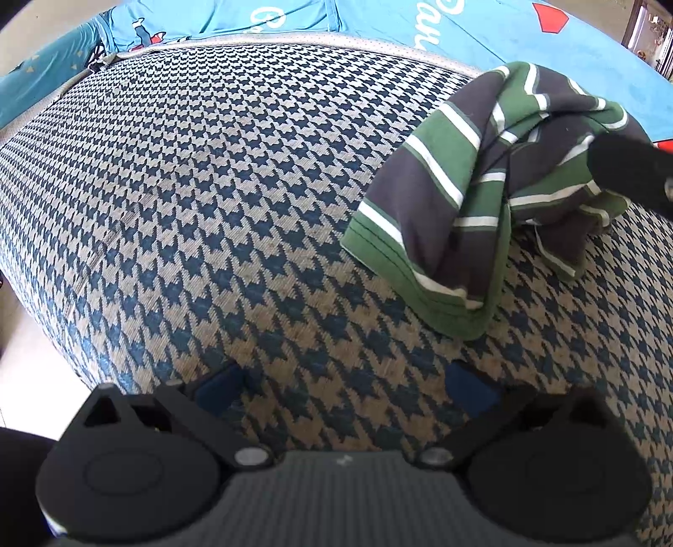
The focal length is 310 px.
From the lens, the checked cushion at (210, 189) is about 22 cm away.
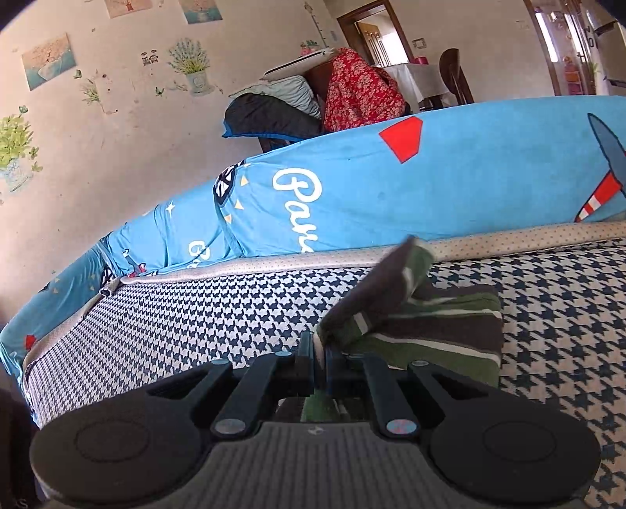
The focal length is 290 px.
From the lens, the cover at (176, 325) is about 45 cm away.
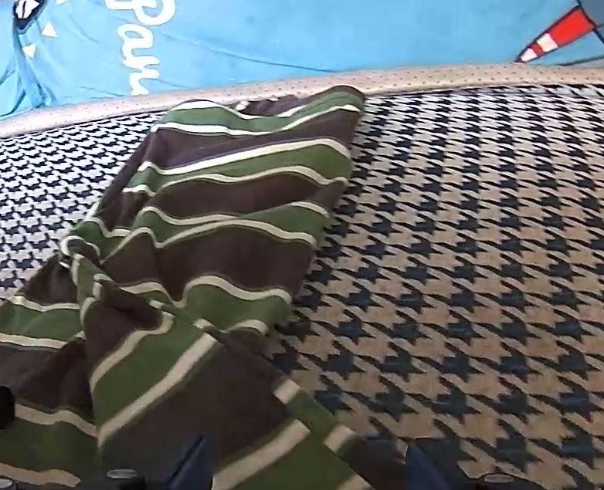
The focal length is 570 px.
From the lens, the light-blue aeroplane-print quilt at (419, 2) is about 52 cm away.
